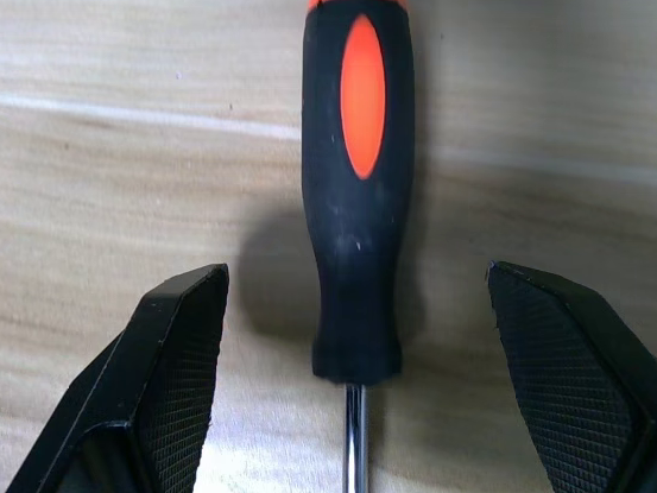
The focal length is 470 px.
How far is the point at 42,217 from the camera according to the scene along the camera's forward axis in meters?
0.129

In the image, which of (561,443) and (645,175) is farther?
(645,175)

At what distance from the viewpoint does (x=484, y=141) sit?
0.406 ft

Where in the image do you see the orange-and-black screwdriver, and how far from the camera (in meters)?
[358, 178], 0.101 meters

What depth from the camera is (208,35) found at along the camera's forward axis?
134mm

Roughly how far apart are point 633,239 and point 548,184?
0.025 metres

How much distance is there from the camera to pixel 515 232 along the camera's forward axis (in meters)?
0.120

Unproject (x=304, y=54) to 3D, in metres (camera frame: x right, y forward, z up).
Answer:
(-0.006, 0.109, 0.045)

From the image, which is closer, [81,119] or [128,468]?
[128,468]

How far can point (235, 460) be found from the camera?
4.52 inches

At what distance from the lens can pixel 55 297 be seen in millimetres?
125

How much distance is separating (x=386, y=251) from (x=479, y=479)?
0.059m

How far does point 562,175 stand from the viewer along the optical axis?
122 mm

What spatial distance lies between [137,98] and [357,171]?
75 millimetres

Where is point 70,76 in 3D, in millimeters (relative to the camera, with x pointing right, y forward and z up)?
(-78, 137, 51)

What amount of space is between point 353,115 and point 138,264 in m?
0.070

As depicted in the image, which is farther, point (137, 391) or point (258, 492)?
point (258, 492)

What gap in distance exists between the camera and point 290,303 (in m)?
0.119
